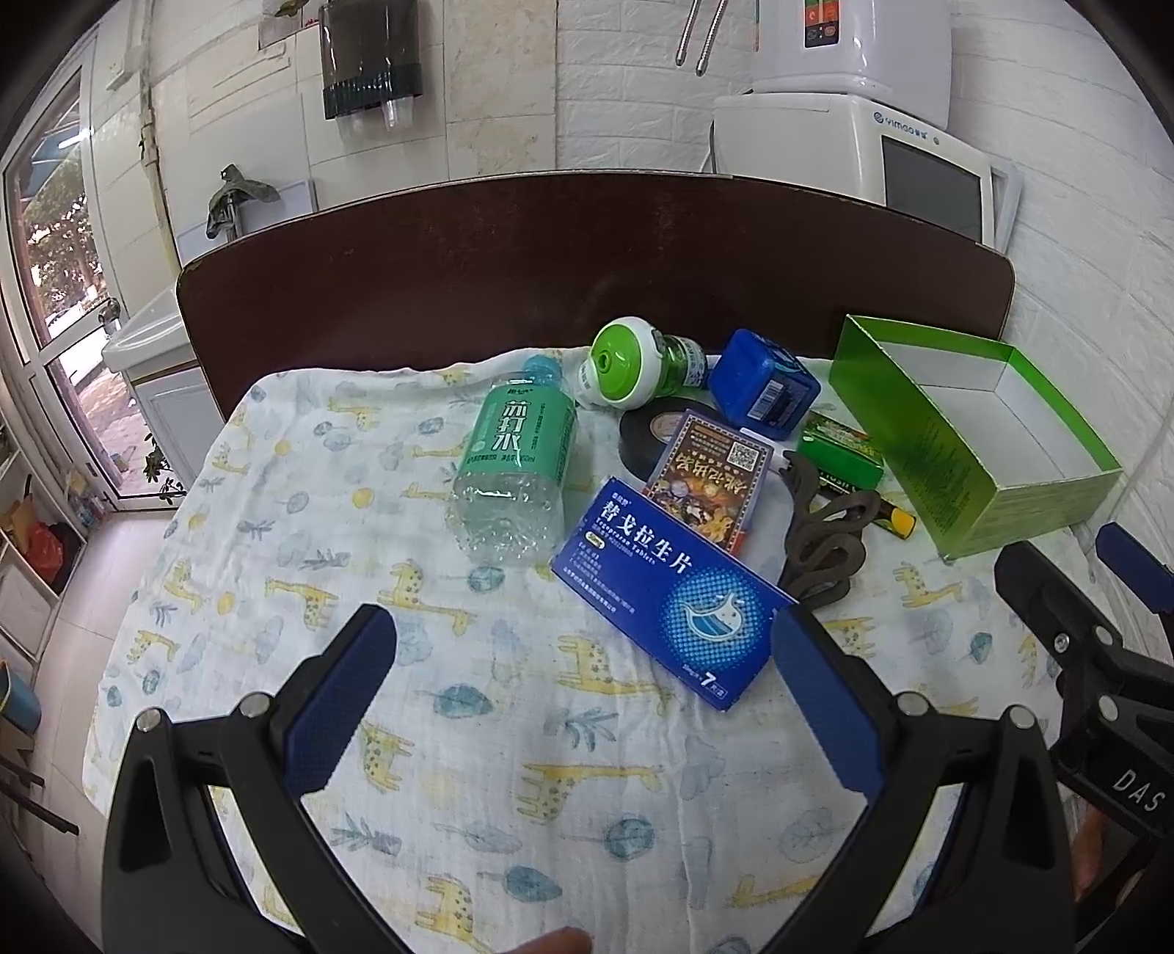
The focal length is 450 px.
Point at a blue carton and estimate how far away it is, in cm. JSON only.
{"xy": [662, 584], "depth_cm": 18.8}
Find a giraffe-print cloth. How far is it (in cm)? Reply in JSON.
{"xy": [527, 780], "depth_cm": 15.2}
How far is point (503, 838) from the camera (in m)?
0.134
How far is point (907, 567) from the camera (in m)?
0.222
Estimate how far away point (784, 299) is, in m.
0.317
